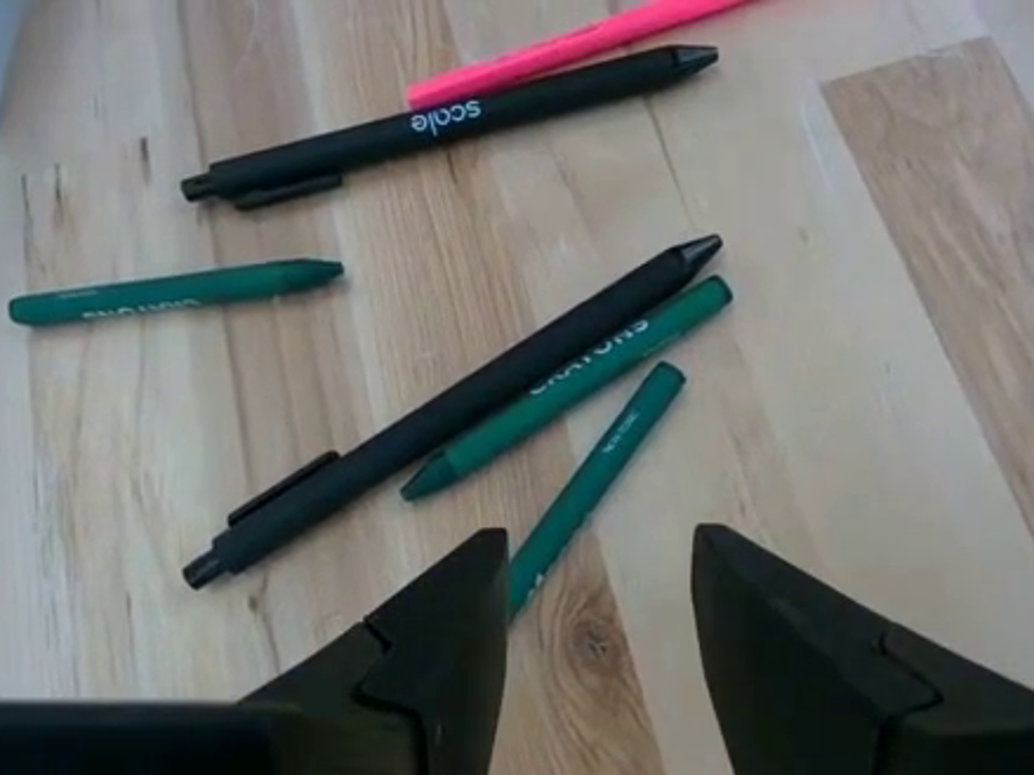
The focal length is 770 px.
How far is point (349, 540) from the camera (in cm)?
17.4
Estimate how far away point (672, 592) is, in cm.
16.3
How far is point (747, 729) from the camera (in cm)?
8.6
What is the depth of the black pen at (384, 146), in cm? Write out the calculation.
Real size ≈ 14.5 cm
Endpoints: (189, 197), (718, 59)
Apparent size = √((718 - 189)² + (197 - 59)²) = 547 px
Distance = focal length × real size / apparent size = 770 × 14.5 / 547 = 20.4 cm
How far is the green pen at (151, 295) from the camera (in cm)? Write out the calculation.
Real size ≈ 8.9 cm
Endpoints: (10, 315), (341, 270)
Apparent size = √((341 - 10)² + (315 - 270)²) = 334 px
Distance = focal length × real size / apparent size = 770 × 8.9 / 334 = 20.5 cm
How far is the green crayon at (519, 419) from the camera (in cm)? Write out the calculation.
Real size ≈ 8.8 cm
Endpoints: (403, 496), (724, 286)
Apparent size = √((724 - 403)² + (496 - 286)²) = 384 px
Distance = focal length × real size / apparent size = 770 × 8.8 / 384 = 17.6 cm
